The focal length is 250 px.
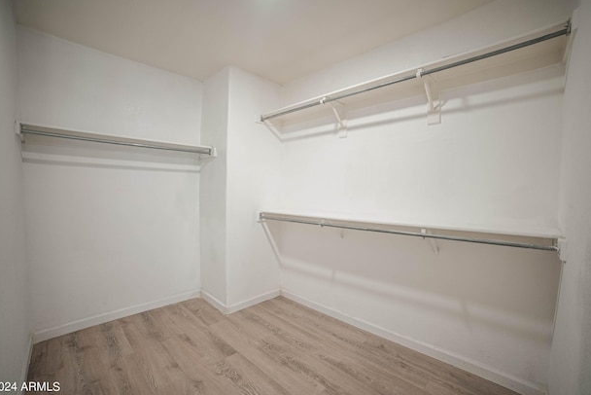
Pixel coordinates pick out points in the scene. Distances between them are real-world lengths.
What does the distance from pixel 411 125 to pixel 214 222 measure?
2185 mm

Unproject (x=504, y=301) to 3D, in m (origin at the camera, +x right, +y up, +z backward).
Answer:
(1.35, -0.67, -1.59)

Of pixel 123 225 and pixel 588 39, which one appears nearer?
pixel 588 39

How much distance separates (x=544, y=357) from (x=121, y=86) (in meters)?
3.93

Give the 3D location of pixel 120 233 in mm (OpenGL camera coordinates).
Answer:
(-1731, -361, -2529)

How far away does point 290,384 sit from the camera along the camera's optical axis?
1.66 metres

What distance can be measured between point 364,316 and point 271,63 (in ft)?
8.67

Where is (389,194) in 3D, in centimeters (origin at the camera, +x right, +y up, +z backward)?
(80, 3, -213)

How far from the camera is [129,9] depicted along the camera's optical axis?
6.03ft

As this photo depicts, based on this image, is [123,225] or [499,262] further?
[123,225]

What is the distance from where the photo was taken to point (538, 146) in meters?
1.49

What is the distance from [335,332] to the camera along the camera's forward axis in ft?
7.47

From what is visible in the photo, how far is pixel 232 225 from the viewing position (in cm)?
268

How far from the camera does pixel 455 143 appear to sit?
179cm

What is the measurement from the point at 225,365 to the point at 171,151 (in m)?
2.16

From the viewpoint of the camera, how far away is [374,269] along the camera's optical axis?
2.24 m

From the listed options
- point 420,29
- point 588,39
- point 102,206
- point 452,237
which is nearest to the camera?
point 588,39

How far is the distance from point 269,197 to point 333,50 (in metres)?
1.68

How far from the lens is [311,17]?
73.5 inches

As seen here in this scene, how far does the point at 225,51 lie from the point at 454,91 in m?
1.99

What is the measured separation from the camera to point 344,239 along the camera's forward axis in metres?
2.47

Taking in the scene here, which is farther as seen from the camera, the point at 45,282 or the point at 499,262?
the point at 45,282

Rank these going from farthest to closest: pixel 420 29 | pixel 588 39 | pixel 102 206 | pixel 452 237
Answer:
pixel 102 206 > pixel 420 29 > pixel 452 237 > pixel 588 39
